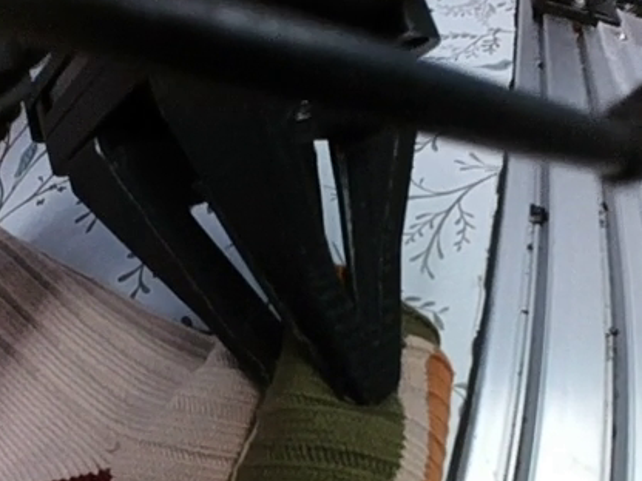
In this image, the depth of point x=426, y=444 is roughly 101 mm.
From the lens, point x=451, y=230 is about 182 mm away.
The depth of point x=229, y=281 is 113 mm.
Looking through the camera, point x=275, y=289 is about 96 mm away.
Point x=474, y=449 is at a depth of 125 mm.
